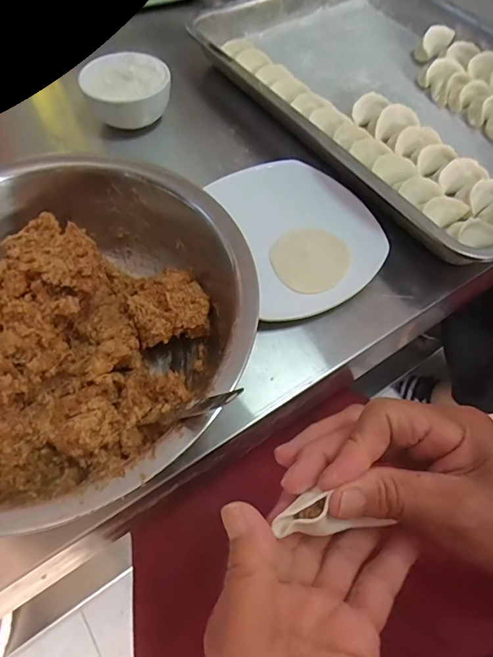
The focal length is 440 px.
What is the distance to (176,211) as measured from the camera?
0.357 m

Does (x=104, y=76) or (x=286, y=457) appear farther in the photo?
(x=104, y=76)

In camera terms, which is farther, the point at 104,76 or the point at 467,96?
the point at 467,96

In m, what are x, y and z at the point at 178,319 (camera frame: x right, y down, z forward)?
(-0.051, -0.007, 0.332)

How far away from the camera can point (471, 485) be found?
0.199 meters

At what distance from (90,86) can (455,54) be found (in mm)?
460

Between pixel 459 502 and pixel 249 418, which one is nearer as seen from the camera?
pixel 459 502

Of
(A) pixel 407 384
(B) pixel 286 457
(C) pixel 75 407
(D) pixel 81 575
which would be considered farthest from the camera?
(A) pixel 407 384

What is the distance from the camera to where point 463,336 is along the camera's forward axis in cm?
74.7

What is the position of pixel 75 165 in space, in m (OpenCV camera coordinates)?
(-0.142, -0.136, 0.365)

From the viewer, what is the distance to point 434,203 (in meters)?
0.424

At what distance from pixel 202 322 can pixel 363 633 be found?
0.705ft

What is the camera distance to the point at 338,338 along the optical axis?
384mm

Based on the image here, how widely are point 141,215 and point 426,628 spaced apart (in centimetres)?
35.9

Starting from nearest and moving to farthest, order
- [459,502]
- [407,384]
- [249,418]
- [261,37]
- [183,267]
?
[459,502]
[249,418]
[183,267]
[261,37]
[407,384]

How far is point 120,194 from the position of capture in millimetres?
372

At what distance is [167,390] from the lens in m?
0.316

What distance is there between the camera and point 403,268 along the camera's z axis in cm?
45.9

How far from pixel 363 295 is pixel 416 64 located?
0.412 metres

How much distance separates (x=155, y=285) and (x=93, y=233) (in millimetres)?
102

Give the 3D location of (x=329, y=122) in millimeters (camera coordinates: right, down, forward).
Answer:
(96, -237, 506)

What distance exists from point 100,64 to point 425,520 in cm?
55.1

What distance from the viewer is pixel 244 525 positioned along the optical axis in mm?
193
